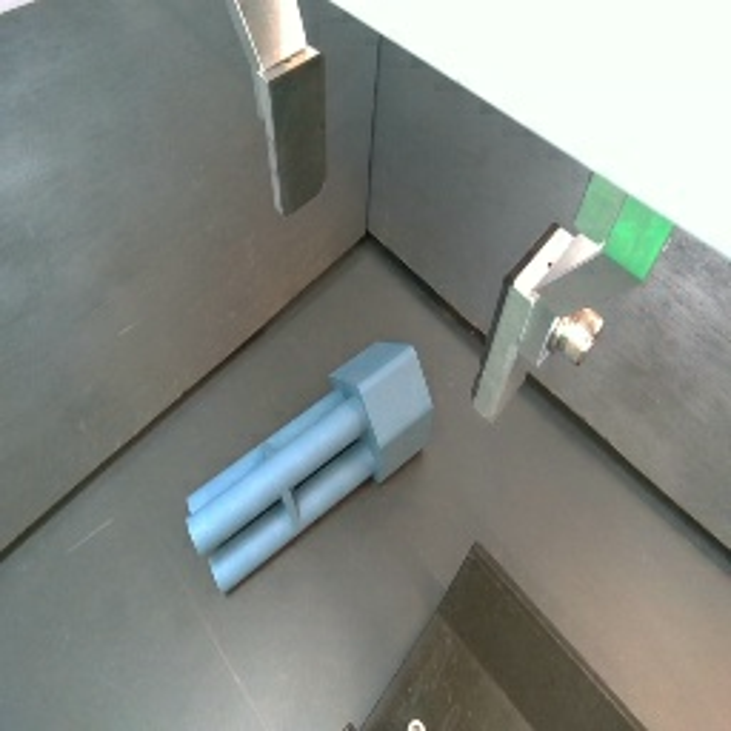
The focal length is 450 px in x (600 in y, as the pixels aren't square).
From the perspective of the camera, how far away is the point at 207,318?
1.105 feet

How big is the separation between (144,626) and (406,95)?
0.36 metres

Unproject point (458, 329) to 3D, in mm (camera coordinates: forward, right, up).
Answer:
(368, 83, 24)

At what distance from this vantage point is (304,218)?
37.4 cm

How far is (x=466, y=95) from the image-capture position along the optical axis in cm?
36.0

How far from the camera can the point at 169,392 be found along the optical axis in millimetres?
325

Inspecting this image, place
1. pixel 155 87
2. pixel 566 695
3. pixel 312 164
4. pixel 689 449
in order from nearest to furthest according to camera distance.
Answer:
pixel 312 164
pixel 566 695
pixel 689 449
pixel 155 87

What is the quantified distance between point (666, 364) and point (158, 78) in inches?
14.80

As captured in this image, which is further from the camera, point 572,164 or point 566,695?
point 572,164

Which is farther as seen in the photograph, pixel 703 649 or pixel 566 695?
pixel 703 649

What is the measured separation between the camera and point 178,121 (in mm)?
320

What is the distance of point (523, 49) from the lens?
6.8cm

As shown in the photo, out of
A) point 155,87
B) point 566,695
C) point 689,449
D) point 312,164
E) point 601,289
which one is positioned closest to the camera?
point 601,289

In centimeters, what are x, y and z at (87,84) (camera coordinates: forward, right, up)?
(29.1, -17.7, 14.0)

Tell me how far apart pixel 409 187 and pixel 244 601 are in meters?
0.28

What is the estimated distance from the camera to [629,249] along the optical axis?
0.09 meters

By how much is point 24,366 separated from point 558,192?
374 millimetres

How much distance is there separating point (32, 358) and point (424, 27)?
0.30 metres

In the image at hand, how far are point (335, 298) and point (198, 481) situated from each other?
0.516 ft

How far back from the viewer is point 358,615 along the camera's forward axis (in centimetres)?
26.8

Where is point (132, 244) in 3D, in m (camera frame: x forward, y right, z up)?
(0.309, -0.156, 0.065)

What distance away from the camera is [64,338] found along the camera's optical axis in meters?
0.29

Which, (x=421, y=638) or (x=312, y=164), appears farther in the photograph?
(x=421, y=638)
